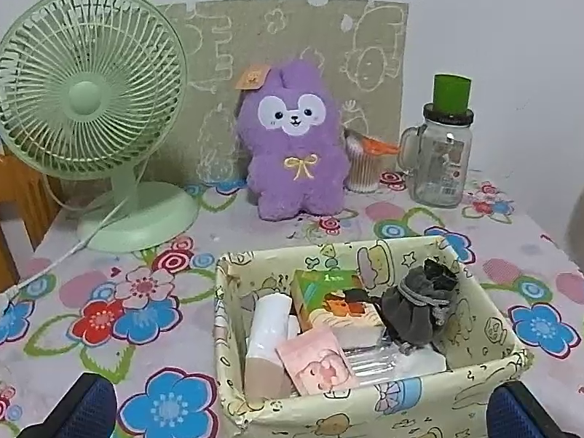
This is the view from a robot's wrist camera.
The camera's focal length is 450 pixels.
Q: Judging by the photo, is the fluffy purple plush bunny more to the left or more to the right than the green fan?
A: right
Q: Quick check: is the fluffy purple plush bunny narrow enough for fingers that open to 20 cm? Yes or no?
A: yes
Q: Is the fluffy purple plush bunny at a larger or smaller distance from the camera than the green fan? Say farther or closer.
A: farther
